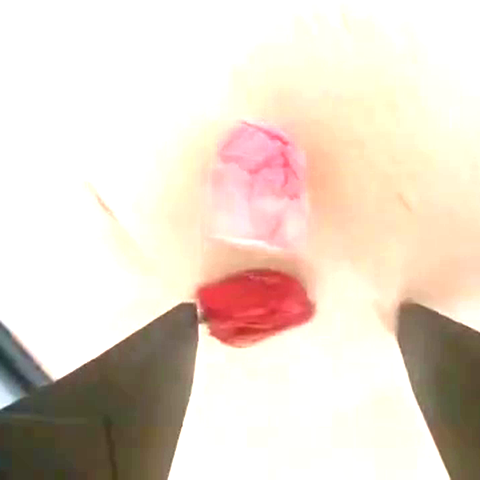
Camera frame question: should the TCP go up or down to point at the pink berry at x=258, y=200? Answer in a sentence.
To face the pink berry at x=258, y=200 head-on, the arm should shift in its camera frame up.

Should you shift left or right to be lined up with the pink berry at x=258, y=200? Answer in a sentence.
To grasp the pink berry at x=258, y=200, the jaws have to slide left.

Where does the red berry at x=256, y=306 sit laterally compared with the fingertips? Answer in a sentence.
The off-center distance of the red berry at x=256, y=306 from the gripper centerline is 1.2 cm to the left.

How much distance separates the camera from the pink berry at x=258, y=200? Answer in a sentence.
Along the camera's viewing axis, the pink berry at x=258, y=200 is 9.4 cm out.

